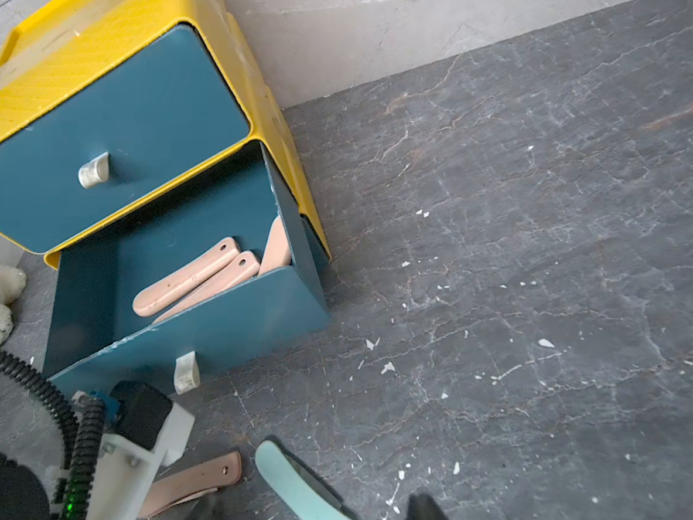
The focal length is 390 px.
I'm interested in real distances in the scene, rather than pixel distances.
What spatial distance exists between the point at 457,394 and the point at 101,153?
11.00 inches

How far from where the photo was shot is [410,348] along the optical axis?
0.31 metres

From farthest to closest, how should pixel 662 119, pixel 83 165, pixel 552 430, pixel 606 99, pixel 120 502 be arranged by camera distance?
pixel 606 99
pixel 662 119
pixel 552 430
pixel 83 165
pixel 120 502

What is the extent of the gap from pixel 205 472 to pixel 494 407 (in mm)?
228

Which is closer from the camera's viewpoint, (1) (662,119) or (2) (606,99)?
(1) (662,119)

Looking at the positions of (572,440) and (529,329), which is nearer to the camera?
(572,440)

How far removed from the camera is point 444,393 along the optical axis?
0.29m

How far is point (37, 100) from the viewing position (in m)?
0.22

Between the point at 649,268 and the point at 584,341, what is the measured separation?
6.9 cm

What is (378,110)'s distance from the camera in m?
0.47

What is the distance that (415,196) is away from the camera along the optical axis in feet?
1.28

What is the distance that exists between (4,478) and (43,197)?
6.73 inches

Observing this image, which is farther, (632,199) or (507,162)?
(507,162)

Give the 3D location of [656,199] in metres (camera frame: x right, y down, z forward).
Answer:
(0.232, -0.042, 0.318)

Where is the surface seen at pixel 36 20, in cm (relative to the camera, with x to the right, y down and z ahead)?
(-26.4, -18.9, 32.8)

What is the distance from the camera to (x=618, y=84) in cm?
38.5

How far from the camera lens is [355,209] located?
407mm

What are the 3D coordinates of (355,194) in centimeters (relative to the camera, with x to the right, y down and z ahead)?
(0.7, -6.2, 41.8)

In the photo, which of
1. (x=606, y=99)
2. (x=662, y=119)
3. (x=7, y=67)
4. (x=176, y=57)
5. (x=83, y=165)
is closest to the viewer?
(x=176, y=57)

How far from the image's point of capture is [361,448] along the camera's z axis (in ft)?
0.94

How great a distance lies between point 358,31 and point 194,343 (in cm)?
40.1

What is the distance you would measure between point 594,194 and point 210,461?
0.37m

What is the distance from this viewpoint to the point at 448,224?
1.195 ft
